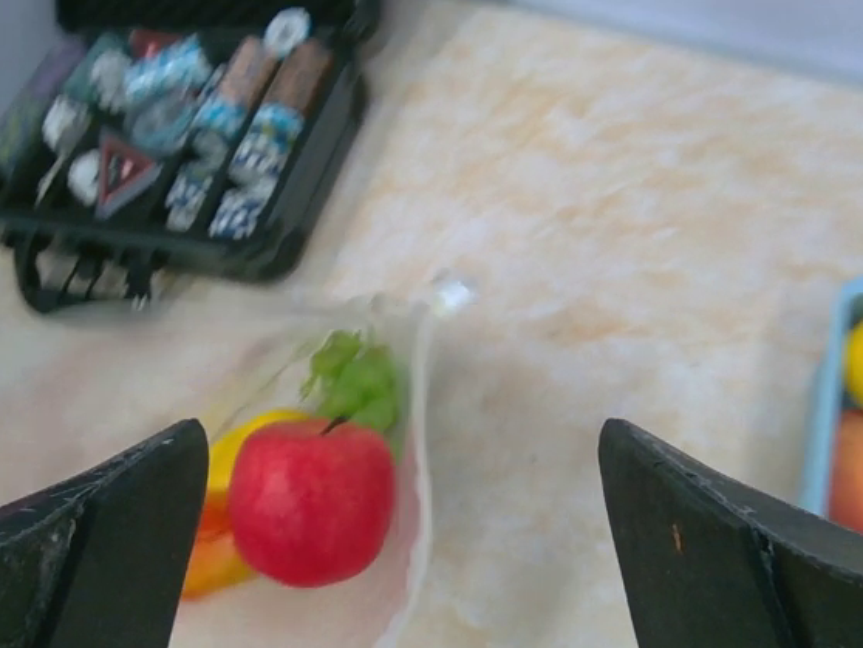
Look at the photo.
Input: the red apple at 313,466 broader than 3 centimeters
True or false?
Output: True
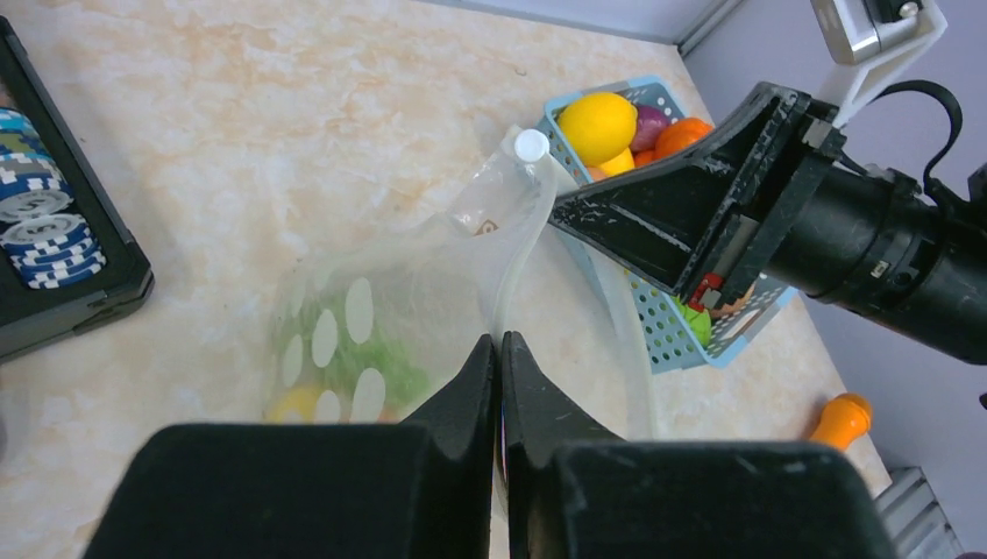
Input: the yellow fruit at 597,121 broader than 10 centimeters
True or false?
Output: False
